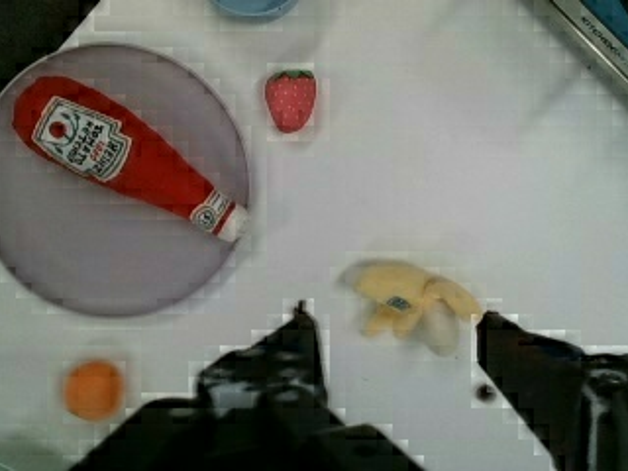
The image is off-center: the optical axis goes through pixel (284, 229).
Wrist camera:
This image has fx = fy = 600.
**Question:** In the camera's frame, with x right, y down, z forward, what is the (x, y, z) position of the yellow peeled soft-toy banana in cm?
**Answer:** 11.8, 6.3, 56.4

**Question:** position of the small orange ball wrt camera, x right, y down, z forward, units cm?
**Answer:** -17.3, 14.6, 55.7

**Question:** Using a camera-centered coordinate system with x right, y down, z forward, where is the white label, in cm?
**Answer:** -15.9, -7.3, 51.8

